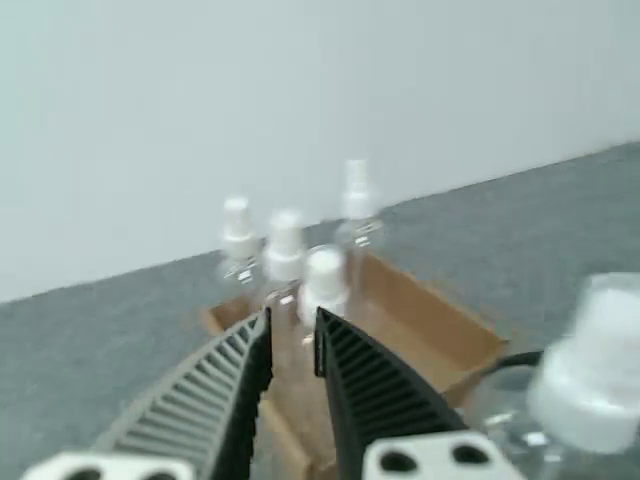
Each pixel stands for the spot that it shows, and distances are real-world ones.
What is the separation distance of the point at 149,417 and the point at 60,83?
1.396ft

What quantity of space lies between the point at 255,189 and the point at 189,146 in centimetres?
9.4

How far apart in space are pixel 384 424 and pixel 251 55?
445 mm

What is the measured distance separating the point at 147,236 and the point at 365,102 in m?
0.300

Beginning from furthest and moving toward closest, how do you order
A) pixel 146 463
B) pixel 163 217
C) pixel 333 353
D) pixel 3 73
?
pixel 163 217 → pixel 3 73 → pixel 333 353 → pixel 146 463

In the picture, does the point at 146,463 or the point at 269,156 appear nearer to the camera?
the point at 146,463

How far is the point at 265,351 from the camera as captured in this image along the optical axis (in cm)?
11.8

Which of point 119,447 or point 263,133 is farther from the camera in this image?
point 263,133

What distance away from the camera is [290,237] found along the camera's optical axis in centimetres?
26.7

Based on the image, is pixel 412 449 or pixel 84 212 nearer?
pixel 412 449

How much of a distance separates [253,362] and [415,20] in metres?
0.501

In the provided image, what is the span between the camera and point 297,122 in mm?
519

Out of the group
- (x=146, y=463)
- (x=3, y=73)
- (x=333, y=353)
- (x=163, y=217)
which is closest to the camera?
(x=146, y=463)

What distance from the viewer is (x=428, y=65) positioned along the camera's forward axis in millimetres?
539

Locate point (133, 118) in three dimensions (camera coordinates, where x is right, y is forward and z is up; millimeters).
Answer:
(-185, 451, 125)

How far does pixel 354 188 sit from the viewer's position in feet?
1.140

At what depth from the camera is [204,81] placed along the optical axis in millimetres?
456

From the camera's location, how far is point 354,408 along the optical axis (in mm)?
91

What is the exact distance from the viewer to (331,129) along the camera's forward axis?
539 millimetres

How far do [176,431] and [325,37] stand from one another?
1.546 feet

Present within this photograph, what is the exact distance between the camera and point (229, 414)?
8.6cm

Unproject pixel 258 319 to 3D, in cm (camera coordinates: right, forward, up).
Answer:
(-1.6, 12.1, -2.0)

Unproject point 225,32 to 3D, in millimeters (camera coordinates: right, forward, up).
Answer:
(-91, 439, 205)
